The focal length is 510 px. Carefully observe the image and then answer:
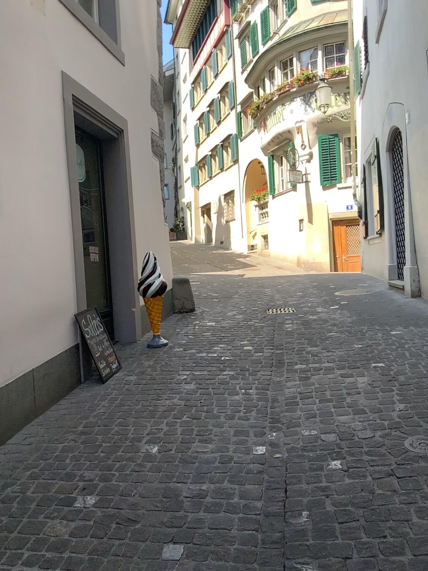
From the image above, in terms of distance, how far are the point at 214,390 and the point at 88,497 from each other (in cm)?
146

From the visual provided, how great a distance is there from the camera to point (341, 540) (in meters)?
1.99

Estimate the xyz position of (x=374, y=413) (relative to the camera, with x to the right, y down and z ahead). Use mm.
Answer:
(970, 777, 3077)

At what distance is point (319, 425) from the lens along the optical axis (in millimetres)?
3001

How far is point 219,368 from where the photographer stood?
423cm

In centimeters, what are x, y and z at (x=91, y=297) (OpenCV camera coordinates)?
(-110, 11, 455)

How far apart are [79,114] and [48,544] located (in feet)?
11.8

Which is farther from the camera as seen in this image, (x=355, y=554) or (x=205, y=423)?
(x=205, y=423)

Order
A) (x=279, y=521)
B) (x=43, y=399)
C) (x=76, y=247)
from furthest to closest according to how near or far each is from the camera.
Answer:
(x=76, y=247) > (x=43, y=399) > (x=279, y=521)

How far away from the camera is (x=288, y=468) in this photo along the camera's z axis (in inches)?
101

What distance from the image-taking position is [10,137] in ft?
10.9

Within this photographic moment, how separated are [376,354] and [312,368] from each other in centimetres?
61

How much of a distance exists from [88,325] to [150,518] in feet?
7.34

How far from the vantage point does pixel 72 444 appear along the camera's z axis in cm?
299

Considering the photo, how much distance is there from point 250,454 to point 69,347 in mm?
1864

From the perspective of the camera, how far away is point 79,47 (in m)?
4.47

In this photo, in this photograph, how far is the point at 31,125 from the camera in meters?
3.57

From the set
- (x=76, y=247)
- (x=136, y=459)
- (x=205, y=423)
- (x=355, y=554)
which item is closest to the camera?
(x=355, y=554)

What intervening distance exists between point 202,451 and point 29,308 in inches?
61.8

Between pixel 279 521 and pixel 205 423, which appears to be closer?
pixel 279 521

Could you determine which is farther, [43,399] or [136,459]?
[43,399]

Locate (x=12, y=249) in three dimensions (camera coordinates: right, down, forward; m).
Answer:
(-1.31, -0.23, 3.31)

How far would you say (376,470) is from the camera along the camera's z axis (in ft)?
7.98
